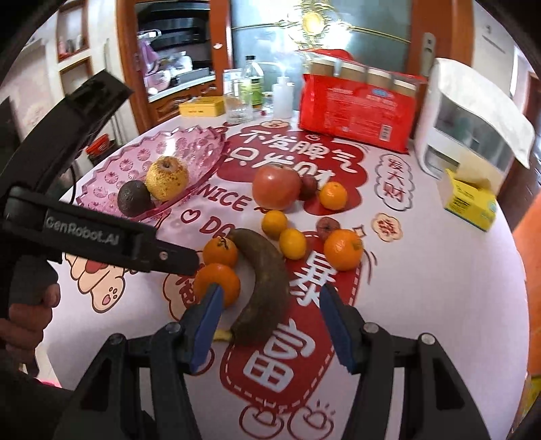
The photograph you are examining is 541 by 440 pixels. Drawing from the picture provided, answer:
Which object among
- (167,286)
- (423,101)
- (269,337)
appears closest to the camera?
(269,337)

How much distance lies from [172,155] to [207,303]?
0.363 m

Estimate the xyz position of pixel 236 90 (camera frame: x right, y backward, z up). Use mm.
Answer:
(-119, -577, 487)

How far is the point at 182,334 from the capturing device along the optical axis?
7.0 cm

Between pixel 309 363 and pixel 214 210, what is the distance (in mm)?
233

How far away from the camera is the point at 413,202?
1.002 feet

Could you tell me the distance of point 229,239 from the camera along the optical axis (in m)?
0.236

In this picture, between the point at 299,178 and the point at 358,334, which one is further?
the point at 299,178

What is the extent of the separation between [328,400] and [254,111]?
71.8 cm

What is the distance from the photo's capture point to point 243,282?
0.220 m

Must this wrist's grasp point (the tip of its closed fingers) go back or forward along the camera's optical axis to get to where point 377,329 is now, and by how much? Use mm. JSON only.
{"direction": "back", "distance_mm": 58}

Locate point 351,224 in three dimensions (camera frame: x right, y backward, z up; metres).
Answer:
(0.112, -0.273, 0.012)

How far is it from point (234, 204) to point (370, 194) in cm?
22.3

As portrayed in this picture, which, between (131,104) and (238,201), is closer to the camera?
(238,201)

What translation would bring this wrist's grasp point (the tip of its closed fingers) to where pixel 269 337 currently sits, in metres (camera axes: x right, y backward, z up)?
(-0.003, -0.052, -0.063)

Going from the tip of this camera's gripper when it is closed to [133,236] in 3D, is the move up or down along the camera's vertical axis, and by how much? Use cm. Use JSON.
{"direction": "up", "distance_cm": 3.5}

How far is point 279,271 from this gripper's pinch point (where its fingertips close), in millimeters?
67

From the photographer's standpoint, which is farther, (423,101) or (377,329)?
(423,101)

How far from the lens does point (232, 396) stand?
0.464ft

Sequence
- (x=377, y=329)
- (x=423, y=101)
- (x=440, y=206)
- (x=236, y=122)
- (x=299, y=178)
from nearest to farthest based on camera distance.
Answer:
1. (x=377, y=329)
2. (x=299, y=178)
3. (x=440, y=206)
4. (x=423, y=101)
5. (x=236, y=122)

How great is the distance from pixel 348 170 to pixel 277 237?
219mm

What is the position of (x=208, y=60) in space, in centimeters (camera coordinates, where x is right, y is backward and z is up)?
(-65.0, -150.9, 179.1)

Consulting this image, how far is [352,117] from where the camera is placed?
0.402 m

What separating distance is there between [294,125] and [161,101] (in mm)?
1248

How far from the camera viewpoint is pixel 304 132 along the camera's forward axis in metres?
0.473

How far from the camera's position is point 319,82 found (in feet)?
1.203

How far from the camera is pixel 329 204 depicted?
0.276m
